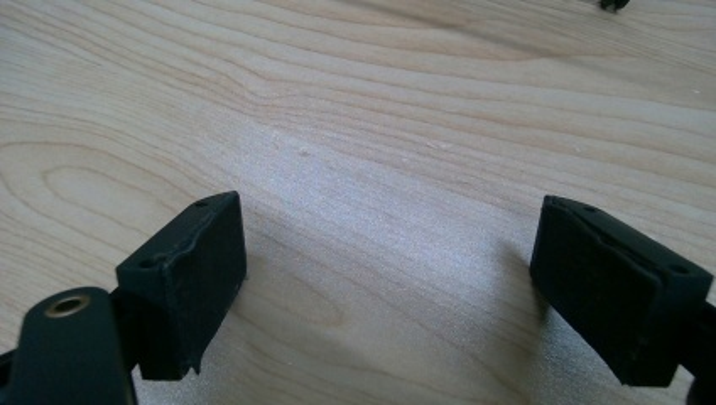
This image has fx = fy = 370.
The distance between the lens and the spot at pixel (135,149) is 12.0 cm.
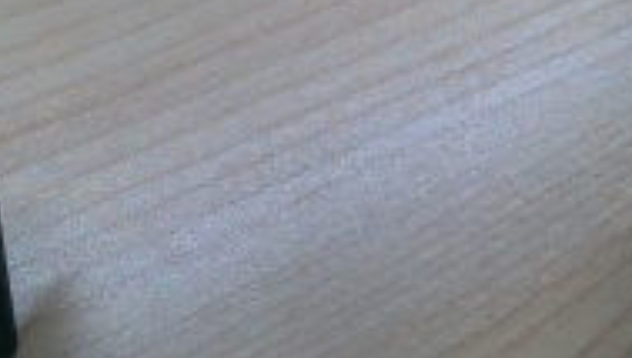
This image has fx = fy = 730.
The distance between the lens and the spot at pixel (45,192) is 10.6 cm.
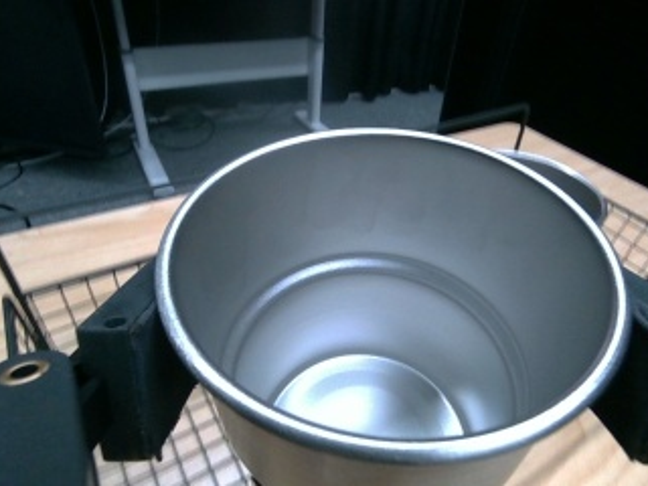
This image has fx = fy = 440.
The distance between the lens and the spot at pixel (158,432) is 7.2 cm.
